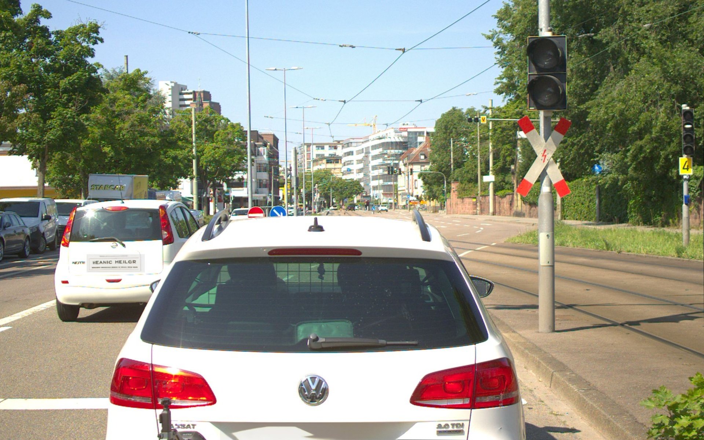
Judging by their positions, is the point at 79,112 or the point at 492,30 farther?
the point at 492,30

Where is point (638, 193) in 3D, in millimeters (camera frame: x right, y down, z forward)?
(13206, -1029, 57367)

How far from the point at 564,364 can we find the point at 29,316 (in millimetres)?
8676

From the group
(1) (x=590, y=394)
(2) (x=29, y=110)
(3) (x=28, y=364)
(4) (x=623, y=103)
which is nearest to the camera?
(1) (x=590, y=394)

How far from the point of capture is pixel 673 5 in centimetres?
5159

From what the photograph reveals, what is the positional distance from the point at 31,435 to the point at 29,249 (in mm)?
31347

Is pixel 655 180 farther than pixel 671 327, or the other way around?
pixel 655 180

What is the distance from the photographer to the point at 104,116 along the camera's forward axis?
178 ft

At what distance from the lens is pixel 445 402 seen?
14.9ft

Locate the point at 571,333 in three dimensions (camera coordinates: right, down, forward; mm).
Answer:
(2297, 1207, 12987)

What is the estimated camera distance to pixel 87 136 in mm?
54636

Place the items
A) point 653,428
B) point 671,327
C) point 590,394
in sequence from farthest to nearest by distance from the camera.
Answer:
1. point 671,327
2. point 590,394
3. point 653,428

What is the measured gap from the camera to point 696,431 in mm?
6767

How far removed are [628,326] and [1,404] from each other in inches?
288

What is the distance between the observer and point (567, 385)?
9787 millimetres

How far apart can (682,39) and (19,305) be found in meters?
46.3

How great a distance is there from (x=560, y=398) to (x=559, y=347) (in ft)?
6.76

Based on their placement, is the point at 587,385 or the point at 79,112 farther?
the point at 79,112

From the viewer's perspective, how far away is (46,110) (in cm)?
4576

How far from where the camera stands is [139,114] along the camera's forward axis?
6509cm

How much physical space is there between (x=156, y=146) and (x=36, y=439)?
6673 cm

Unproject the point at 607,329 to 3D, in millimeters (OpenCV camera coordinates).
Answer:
(2710, 1194, 13229)

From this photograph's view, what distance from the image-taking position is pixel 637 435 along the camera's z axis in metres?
7.52
